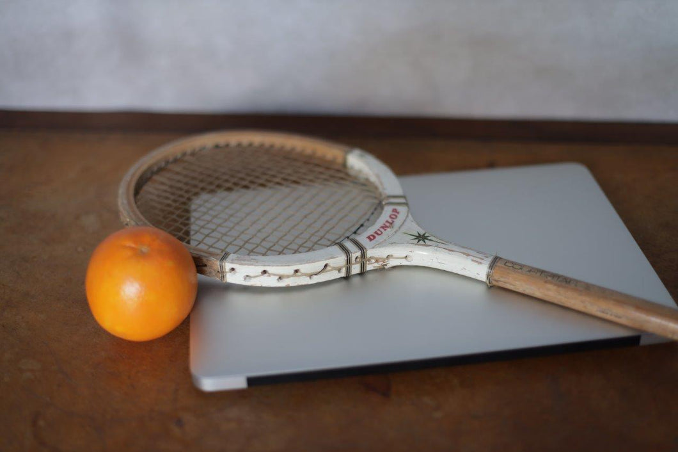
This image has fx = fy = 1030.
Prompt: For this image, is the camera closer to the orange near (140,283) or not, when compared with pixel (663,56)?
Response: yes

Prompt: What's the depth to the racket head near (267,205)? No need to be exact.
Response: ~84 centimetres

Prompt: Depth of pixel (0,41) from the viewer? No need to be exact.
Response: ~94 centimetres

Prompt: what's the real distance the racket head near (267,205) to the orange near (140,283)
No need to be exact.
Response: ~17 centimetres

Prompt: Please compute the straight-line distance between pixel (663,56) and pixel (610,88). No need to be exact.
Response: ~5 centimetres

